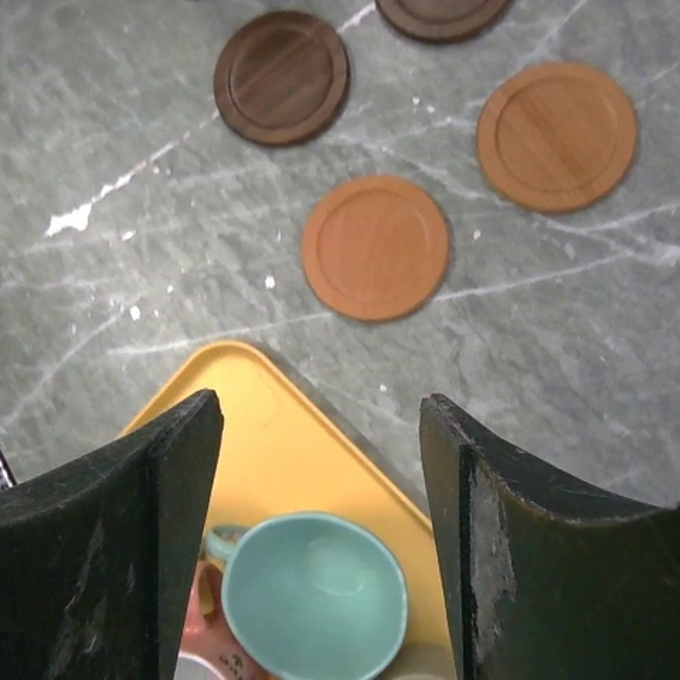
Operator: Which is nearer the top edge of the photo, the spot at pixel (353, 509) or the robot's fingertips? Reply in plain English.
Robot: The robot's fingertips are closer to the top edge than the spot at pixel (353, 509).
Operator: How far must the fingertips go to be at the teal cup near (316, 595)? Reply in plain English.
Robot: The gap is 0.224 m.
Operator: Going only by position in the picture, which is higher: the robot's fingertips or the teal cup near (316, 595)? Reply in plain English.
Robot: The robot's fingertips are higher in the picture.
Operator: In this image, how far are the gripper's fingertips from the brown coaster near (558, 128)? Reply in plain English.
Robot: 0.260 m away.
